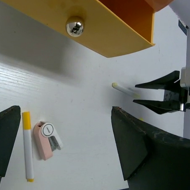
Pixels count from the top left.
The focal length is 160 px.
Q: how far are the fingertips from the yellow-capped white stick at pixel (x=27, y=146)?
The yellow-capped white stick at pixel (x=27, y=146) is 6.9 inches away.
